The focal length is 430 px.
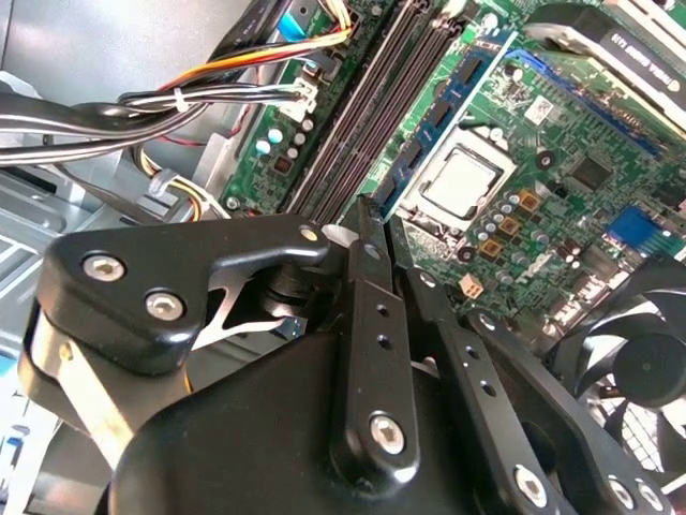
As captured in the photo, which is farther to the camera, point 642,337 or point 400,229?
point 642,337

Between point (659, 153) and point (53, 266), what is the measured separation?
301mm

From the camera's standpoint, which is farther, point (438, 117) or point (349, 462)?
point (438, 117)

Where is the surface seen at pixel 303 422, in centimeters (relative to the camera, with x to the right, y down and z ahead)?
(-0.6, 2.7, 6.9)

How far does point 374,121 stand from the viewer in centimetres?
23.2

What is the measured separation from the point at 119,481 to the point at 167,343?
0.069 ft

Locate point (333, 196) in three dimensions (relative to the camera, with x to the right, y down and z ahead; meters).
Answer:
(-0.005, -0.034, 0.253)

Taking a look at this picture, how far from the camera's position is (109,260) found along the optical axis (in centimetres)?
7.6

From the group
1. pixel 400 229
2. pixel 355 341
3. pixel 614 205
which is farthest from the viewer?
pixel 614 205

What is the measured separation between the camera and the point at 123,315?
0.068m

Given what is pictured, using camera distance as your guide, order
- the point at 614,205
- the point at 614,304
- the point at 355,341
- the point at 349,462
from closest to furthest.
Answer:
the point at 349,462, the point at 355,341, the point at 614,304, the point at 614,205

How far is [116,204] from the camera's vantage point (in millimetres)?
191

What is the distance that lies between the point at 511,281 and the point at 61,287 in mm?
277

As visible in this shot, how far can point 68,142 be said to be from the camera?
6.79 inches

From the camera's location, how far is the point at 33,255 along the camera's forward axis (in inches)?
6.35

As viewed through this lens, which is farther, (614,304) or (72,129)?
(614,304)

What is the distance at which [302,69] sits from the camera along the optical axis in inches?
8.47

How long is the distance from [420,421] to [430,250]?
207 millimetres

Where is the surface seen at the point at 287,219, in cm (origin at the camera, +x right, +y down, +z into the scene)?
(-1.5, -1.0, 11.9)

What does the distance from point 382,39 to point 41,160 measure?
15.8 centimetres

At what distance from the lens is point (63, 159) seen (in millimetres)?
170

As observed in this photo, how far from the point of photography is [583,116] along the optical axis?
23.7 cm

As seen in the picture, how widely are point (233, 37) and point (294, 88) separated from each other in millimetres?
38
